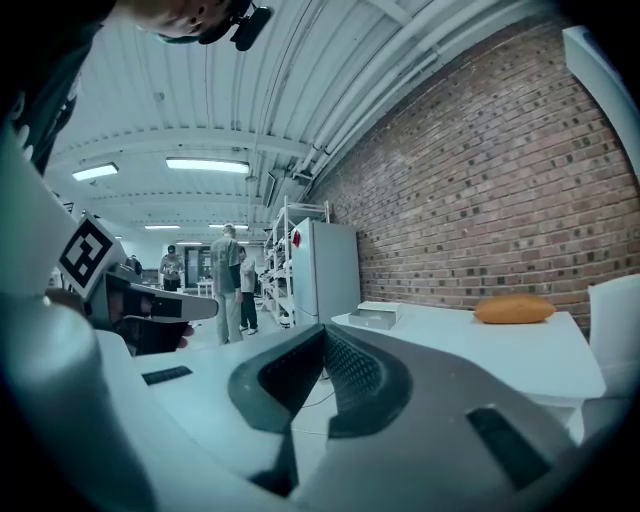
Prompt: please estimate depth for the spot at pixel [461, 228]
Use metres.
Response: Roughly 0.73 m

Prompt: Depth reading at the spot at pixel [303, 236] (metres)?
Response: Roughly 1.36 m

Prompt: How far away from the viewer does the spot at pixel [227, 201] sit (metres)?
Response: Roughly 3.16 m

